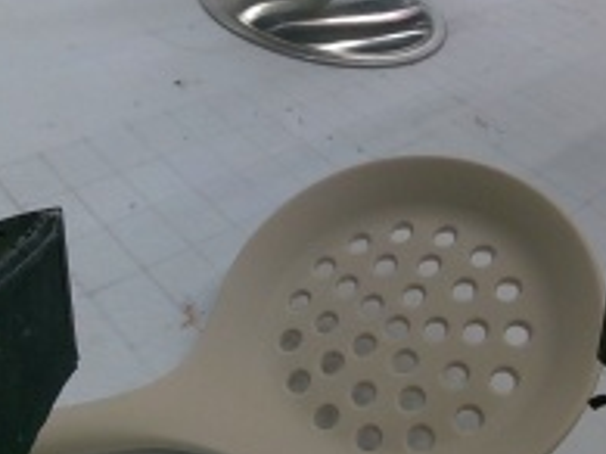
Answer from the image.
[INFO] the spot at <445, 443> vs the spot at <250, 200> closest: The spot at <445, 443>.
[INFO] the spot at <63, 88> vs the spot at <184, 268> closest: The spot at <184, 268>.
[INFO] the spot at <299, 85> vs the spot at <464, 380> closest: The spot at <464, 380>.
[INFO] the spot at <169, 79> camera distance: 31 centimetres.
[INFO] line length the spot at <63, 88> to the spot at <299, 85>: 11 centimetres.
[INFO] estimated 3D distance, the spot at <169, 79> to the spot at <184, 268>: 12 centimetres.
